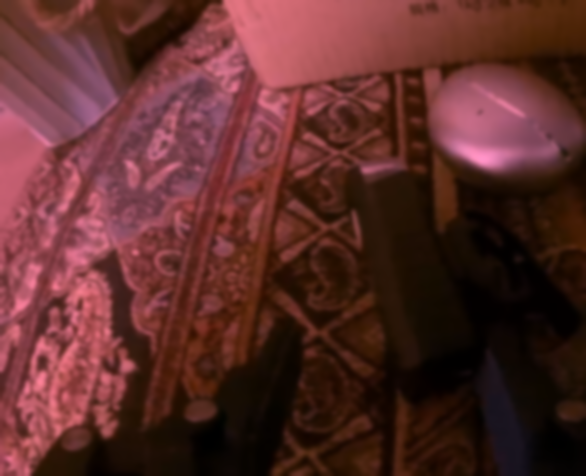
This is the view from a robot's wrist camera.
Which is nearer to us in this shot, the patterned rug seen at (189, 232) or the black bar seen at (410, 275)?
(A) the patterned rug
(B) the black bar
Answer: B
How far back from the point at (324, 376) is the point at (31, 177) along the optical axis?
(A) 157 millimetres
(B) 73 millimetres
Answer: A
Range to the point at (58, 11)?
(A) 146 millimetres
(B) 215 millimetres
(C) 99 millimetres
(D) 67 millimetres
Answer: B
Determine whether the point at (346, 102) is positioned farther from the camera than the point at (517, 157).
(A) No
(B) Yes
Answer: B
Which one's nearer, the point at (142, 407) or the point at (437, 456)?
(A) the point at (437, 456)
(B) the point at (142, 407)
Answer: A
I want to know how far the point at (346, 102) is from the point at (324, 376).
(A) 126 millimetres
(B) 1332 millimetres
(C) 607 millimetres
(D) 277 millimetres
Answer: A
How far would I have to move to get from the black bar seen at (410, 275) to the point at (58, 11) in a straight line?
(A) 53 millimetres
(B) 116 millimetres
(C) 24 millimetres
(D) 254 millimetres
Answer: D
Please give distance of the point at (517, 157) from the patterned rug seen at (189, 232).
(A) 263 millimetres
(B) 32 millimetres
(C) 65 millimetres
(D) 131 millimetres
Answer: D
